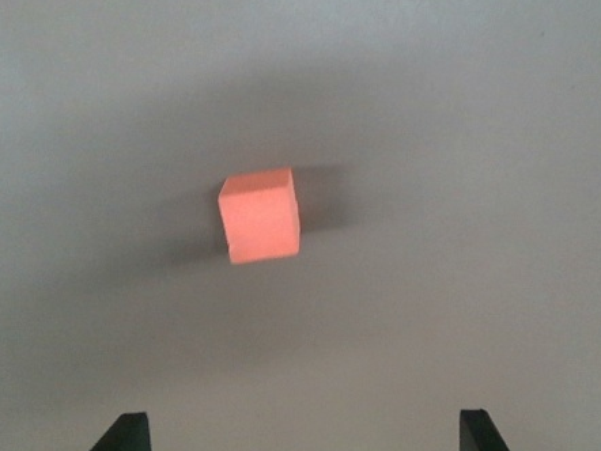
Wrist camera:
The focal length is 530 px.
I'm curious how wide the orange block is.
6.2 cm.
